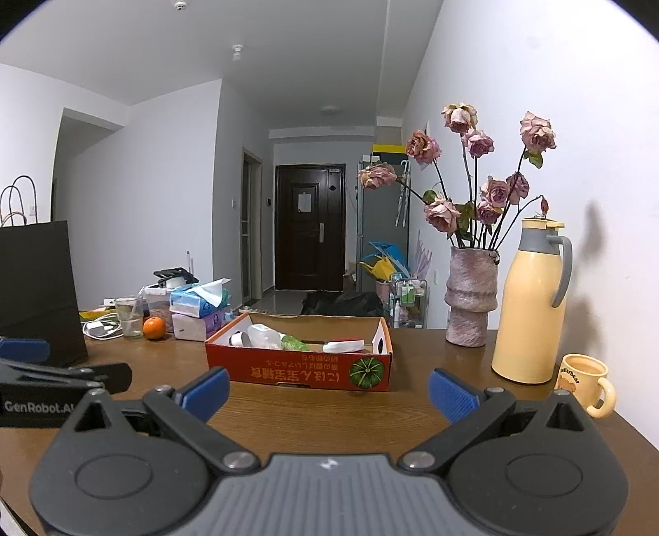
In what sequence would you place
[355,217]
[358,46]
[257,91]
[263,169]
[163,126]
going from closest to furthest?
[358,46], [163,126], [257,91], [263,169], [355,217]

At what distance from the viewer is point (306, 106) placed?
356.1 cm

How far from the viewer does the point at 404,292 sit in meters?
2.136

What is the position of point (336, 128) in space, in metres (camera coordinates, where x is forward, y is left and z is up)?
(4.350, -0.083, 2.680)

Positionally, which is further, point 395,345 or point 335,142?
point 335,142

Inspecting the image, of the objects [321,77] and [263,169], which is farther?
[263,169]

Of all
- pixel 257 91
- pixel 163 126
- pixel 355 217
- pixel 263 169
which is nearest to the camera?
pixel 163 126

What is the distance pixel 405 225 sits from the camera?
3174 millimetres

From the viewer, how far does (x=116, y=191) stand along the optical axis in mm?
2790

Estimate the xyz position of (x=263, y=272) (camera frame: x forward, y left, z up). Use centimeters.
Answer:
(465.2, 103.6, 38.0)

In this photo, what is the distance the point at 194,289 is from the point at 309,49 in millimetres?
2652

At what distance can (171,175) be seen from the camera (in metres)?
2.741

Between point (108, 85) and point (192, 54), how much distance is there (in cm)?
109.4

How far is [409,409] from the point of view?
1.459 feet

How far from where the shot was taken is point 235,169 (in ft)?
10.860

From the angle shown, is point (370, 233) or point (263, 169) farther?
point (263, 169)

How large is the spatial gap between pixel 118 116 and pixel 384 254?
11.504ft

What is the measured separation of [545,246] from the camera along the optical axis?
45.8cm

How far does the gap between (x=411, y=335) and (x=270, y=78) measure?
3.227 m

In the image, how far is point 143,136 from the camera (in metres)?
2.659

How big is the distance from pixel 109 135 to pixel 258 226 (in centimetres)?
254.2

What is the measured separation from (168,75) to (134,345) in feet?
10.085

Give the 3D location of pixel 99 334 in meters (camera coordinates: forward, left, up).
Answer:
(0.681, 0.656, -0.105)
